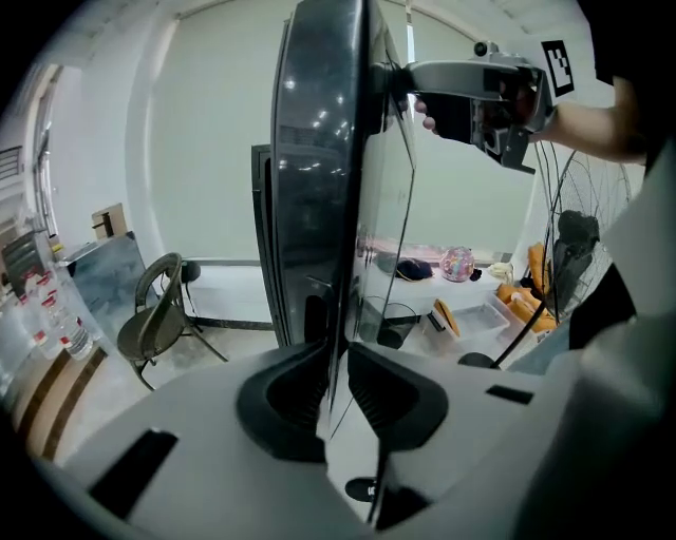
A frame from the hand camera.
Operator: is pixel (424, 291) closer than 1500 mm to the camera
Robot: Yes.
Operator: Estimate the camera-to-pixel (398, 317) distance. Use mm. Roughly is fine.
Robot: Approx. 1006 mm.
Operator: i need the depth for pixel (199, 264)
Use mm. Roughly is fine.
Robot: Approx. 968 mm.
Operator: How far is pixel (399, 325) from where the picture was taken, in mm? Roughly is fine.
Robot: Approx. 1004 mm.
